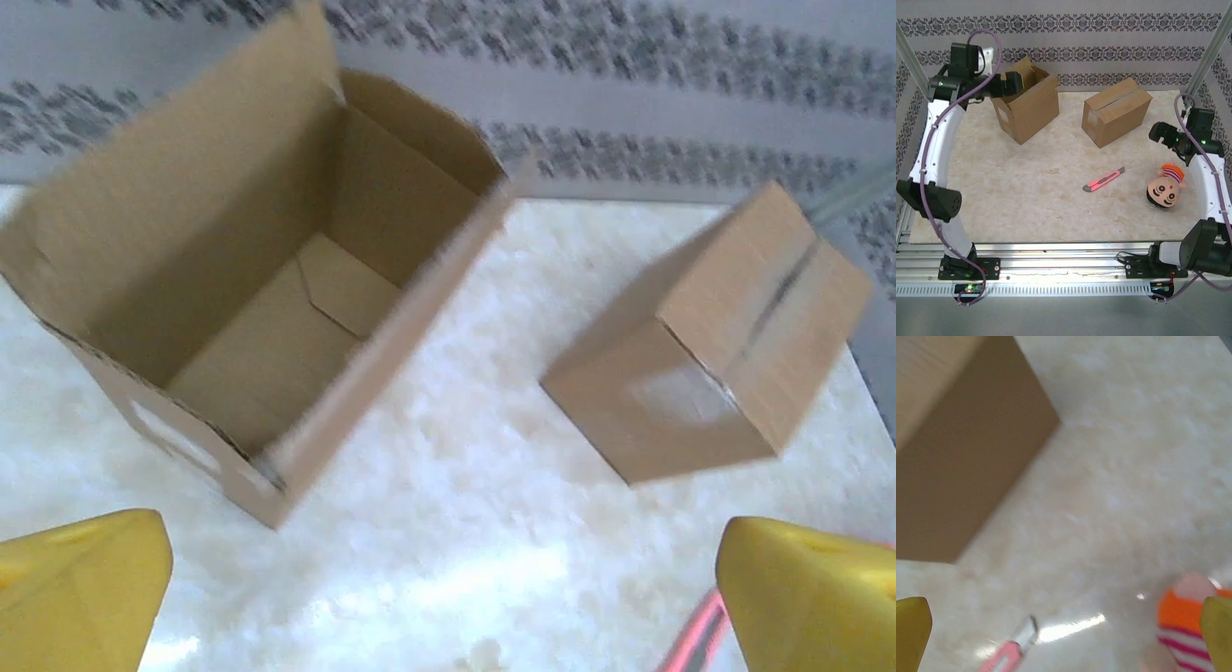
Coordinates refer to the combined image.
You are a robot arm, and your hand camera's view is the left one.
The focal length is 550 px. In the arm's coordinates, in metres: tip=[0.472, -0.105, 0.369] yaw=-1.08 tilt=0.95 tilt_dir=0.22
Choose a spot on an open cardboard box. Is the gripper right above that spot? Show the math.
Open cardboard box: at (260, 302)
Going straight down, the gripper lands at: (267, 588)
Error right in the picture ≈ -0.037 m
Error up in the picture ≈ 0.221 m
Picture right, in the arm's axes = (cos(yaw), sin(yaw)) = (cos(-1.08), sin(-1.08)) = (0.471, -0.882)
Picture up, in the arm's axes = (-sin(yaw), cos(yaw)) = (0.882, 0.471)
Move = error right · picture right + error up · picture up = -0.037 · (0.471, -0.882) + 0.221 · (0.882, 0.471) = (0.177, 0.137) m
Target = tip + move = (0.472, -0.105) + (0.177, 0.137) = (0.649, 0.032) m
Length of the move = √(0.177² + 0.137²) = 0.224 m
Lined up (within 0.02 m)? 0.224 ≥ 0.02, so no
